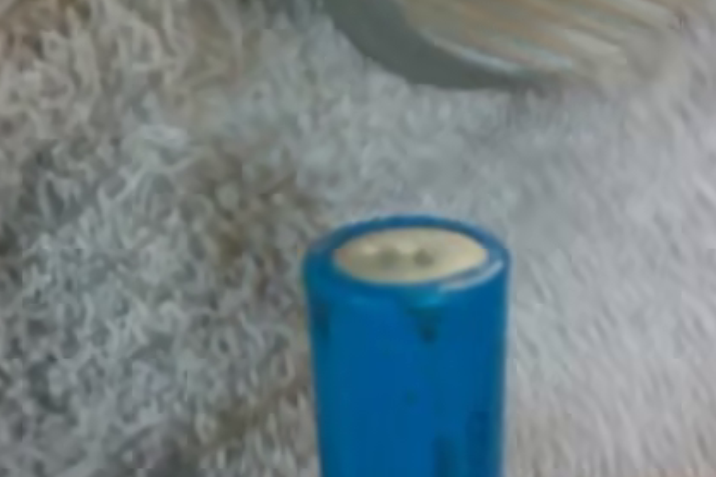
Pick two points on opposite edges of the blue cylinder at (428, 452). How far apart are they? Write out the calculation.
Actual span: about 1.4 cm
Edges: (320, 449), (501, 454)
Apparent span = sqrt((501 - 320)^2 + (454 - 449)^2) = 181 px
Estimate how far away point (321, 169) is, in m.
0.14
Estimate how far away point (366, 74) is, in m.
0.14
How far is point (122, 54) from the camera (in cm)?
13.5
